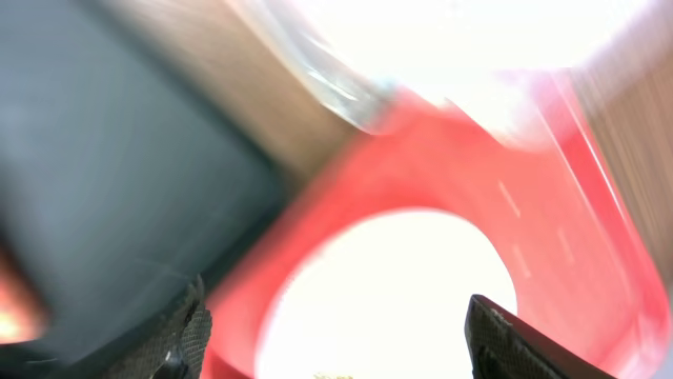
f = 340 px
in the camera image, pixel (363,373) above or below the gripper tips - Below
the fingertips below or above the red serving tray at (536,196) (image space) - Below
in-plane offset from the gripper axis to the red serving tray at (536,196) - Right 15.9 centimetres, down 5.0 centimetres
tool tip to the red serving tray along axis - 16.9 centimetres
